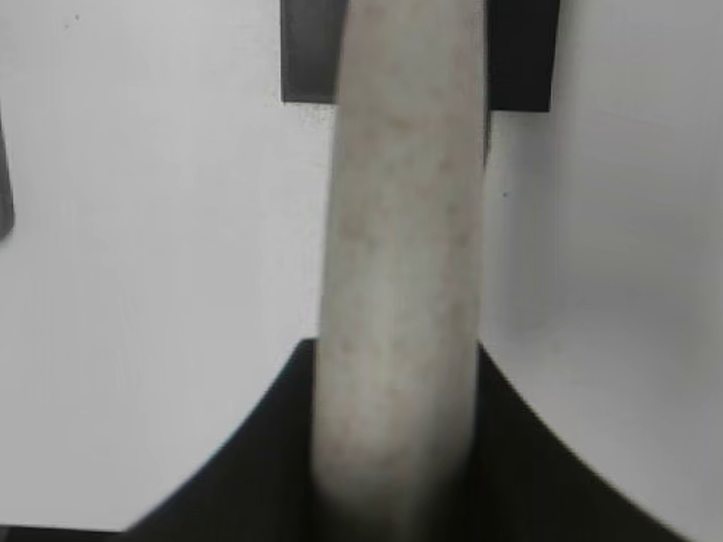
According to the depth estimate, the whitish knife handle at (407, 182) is 7.0 cm from the camera.
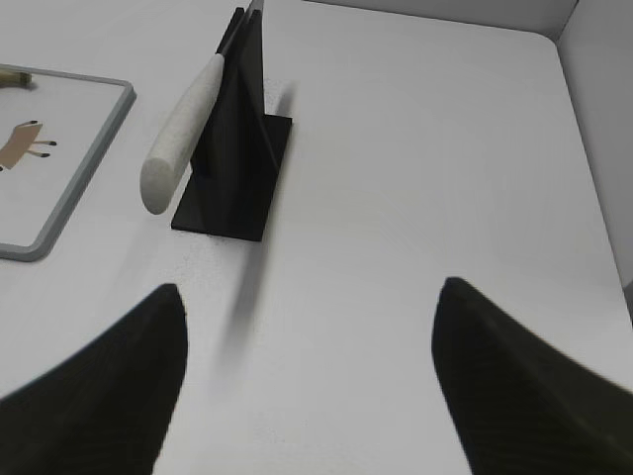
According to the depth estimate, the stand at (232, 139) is 38.2 cm from the camera.
